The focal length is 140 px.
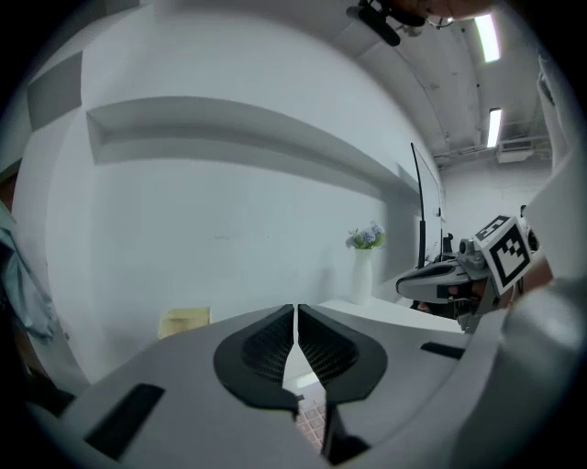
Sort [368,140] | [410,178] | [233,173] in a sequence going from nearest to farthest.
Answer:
1. [233,173]
2. [368,140]
3. [410,178]

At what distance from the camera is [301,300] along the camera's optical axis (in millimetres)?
625

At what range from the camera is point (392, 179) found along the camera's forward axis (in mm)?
925

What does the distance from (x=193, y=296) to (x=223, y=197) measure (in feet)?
1.27

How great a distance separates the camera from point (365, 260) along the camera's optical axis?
52.8 cm

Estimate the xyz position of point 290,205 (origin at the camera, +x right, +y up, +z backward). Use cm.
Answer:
(-1.4, 13.0, -61.1)

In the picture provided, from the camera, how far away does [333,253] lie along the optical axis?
28.63 inches

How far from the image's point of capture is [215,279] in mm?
460

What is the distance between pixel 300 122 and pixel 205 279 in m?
0.70

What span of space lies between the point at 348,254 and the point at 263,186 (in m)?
0.60

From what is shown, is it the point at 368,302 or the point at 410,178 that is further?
the point at 410,178

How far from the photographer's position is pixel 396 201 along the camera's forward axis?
3.798ft

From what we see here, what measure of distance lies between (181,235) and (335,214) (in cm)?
71.6

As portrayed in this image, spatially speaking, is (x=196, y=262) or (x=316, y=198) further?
(x=316, y=198)

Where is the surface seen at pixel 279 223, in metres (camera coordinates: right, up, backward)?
(-0.060, 0.049, -0.585)

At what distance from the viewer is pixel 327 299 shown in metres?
0.71

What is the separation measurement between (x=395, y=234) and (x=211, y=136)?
4.957 ft

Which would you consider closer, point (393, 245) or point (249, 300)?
point (249, 300)

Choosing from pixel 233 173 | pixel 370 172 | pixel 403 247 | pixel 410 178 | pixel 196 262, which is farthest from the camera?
pixel 403 247

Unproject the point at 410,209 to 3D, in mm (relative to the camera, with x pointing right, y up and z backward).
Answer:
(1420, 306, -1370)

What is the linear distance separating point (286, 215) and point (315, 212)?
0.16 metres

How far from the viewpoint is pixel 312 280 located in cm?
65.8

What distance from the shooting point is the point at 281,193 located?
591 millimetres
